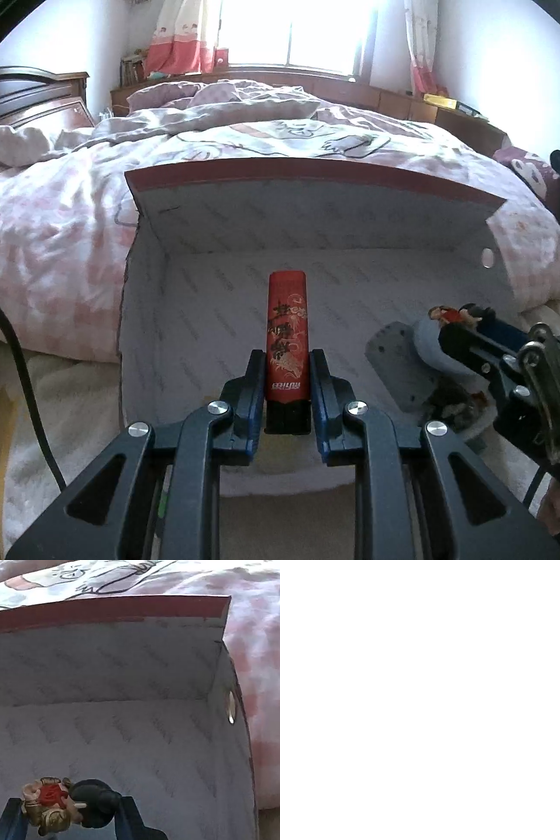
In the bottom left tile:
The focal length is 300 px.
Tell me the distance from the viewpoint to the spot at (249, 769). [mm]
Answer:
124mm
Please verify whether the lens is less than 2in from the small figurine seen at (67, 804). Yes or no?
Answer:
no
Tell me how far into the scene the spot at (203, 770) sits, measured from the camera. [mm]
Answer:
177mm
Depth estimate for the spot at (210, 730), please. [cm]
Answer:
19.1cm
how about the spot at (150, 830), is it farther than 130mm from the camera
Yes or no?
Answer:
no
